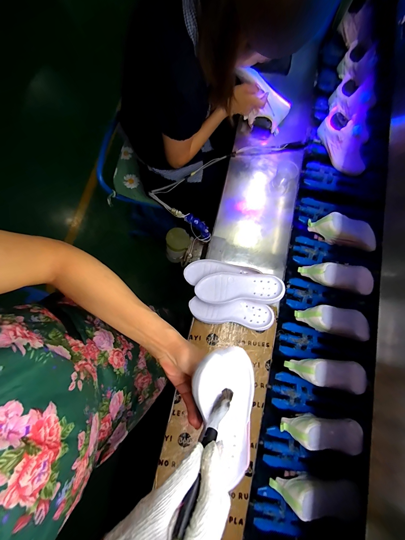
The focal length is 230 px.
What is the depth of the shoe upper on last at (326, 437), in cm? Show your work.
Opposite edges: (279, 428), (363, 438)
True size: about 21.0 cm
Apparent size = sqrt((363 - 279)^2 + (438 - 428)^2) = 85 px
Depth = focal length * true size / apparent size = 230 * 21.0 / 85 = 56.8 cm
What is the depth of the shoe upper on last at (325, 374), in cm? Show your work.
Opposite edges: (284, 362), (366, 381)
True size: about 22.6 cm
Apparent size = sqrt((366 - 284)^2 + (381 - 362)^2) = 84 px
Depth = focal length * true size / apparent size = 230 * 22.6 / 84 = 61.9 cm
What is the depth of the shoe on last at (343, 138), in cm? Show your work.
Opposite edges: (337, 108), (337, 170)
True size: about 19.5 cm
Apparent size = 170 - 108 = 62 px
Depth = focal length * true size / apparent size = 230 * 19.5 / 62 = 72.3 cm
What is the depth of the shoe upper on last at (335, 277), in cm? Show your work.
Opposite edges: (297, 268), (373, 286)
True size: about 22.5 cm
Apparent size = sqrt((373 - 297)^2 + (286 - 268)^2) = 78 px
Depth = focal length * true size / apparent size = 230 * 22.5 / 78 = 66.3 cm
